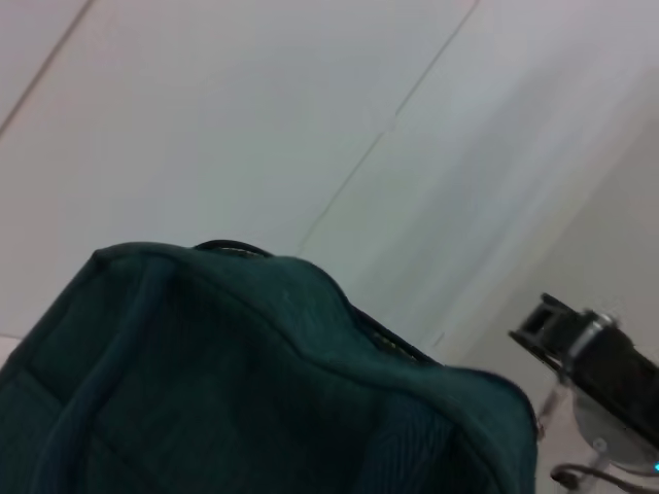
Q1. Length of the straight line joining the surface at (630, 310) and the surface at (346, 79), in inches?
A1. 43.9 in

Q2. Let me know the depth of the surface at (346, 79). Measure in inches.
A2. 22.9 in

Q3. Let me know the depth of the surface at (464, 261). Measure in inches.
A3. 43.8 in

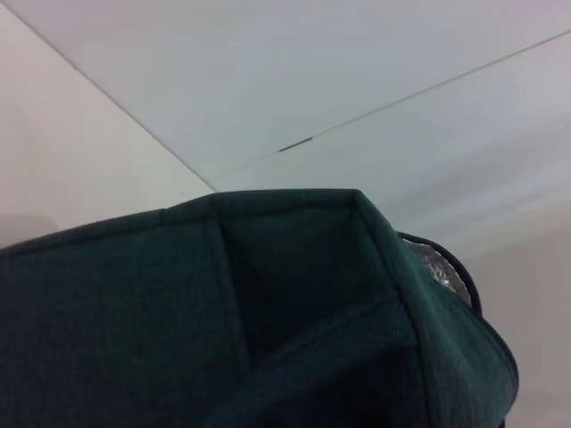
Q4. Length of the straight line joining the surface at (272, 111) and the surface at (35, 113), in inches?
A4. 11.0 in

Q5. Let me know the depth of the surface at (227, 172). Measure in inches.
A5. 27.3 in

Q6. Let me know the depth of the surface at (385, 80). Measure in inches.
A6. 23.2 in

